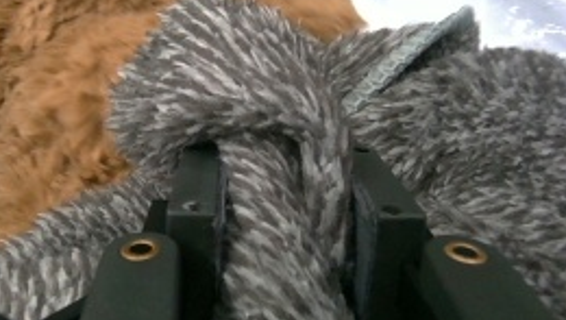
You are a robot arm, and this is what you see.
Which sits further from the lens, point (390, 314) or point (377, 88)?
point (377, 88)
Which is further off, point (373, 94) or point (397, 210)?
point (373, 94)
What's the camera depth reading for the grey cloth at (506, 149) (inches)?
3.9
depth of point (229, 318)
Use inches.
2.8
